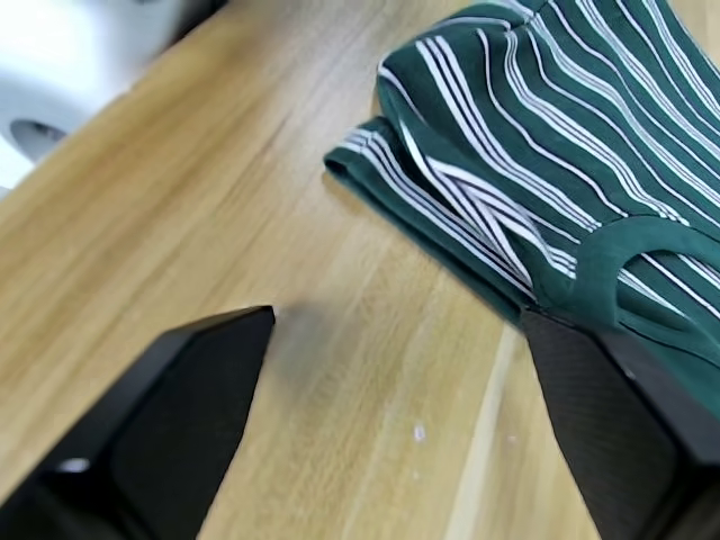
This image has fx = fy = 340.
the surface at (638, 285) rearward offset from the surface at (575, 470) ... 60 millimetres.
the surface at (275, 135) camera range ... 126 millimetres.
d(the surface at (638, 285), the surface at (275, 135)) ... 150 millimetres.
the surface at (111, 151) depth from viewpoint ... 108 millimetres.
